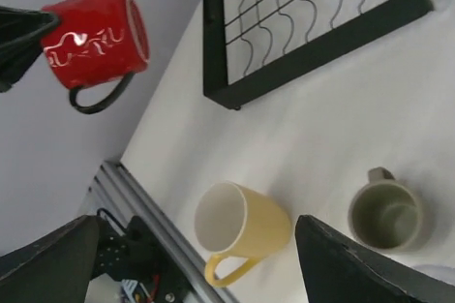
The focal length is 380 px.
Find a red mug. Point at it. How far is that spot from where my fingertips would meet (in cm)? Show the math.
Where the fingertips would meet: at (195, 221), depth ≈ 14.9 cm
Red mug: at (99, 45), depth ≈ 35.6 cm
Forward = object depth - fingertip depth = 35.6 - 14.9 = 20.7 cm
Right of the fingertips ≈ -9.6 cm
Down from the fingertips ≈ -13.7 cm
Distance = √(forward² + right² + down²) = √(20.7² + (-9.6)² + (-13.7)²) = 26.6 cm
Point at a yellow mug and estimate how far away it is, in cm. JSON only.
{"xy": [247, 224], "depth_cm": 38.9}
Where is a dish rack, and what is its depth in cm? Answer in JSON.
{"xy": [294, 1], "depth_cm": 52.1}
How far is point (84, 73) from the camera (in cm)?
36.8
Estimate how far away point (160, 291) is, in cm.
59.4
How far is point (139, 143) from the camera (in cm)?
76.4
